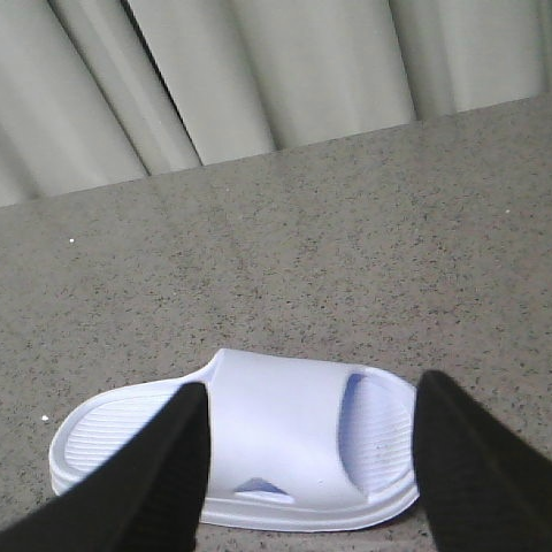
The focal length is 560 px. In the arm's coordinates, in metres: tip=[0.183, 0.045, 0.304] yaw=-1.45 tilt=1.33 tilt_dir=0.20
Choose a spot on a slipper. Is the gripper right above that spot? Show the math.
Slipper: at (312, 434)
Where the gripper would land: below the image
Error right in the image ~ -0.043 m
Error up in the image ~ 0.112 m
Image right, in the arm's axes = (cos(yaw), sin(yaw)) = (cos(-1.45), sin(-1.45)) = (0.121, -0.993)
Image up, in the arm's axes = (-sin(yaw), cos(yaw)) = (0.993, 0.121)
Move = error right * image right + error up * image up = -0.043 * (0.121, -0.993) + 0.112 * (0.993, 0.121) = (0.106, 0.056) m
New position = tip + move = (0.183, 0.045) + (0.106, 0.056) = (0.289, 0.101) m
Length of the move = sqrt(0.106**2 + 0.056**2) = 0.120 m
Lined up (within 0.02 m)? 0.120 >= 0.02, so no
